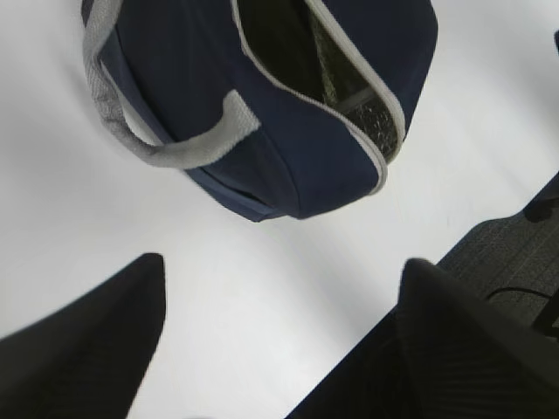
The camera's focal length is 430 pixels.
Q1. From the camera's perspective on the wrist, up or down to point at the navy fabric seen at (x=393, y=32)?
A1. Up, toward the navy fabric seen at (x=393, y=32).

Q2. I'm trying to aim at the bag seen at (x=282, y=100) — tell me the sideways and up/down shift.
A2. Just 0.2 centimeters to the left and 4.3 centimeters up.

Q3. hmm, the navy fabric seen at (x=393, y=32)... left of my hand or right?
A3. Right!

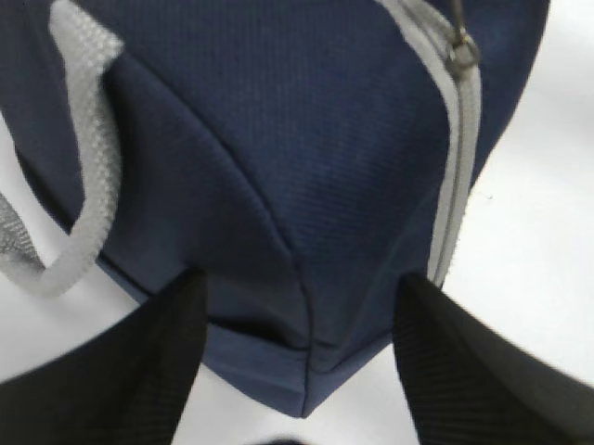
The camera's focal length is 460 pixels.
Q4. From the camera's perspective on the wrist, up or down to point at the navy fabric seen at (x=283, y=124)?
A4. Up, toward the navy fabric seen at (x=283, y=124).

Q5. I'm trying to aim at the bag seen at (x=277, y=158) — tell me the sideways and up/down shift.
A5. Just 0.6 centimeters to the left and 5.1 centimeters up.

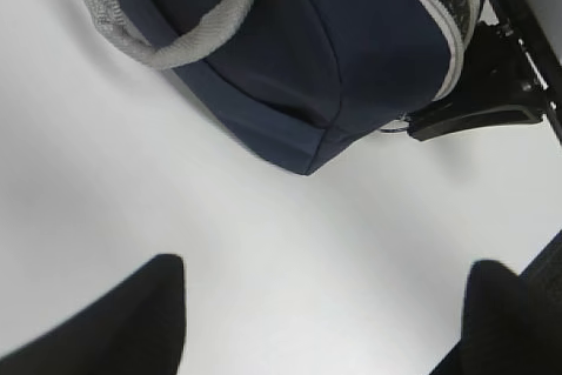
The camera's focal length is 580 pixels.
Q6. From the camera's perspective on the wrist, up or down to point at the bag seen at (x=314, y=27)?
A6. Up, toward the bag seen at (x=314, y=27).

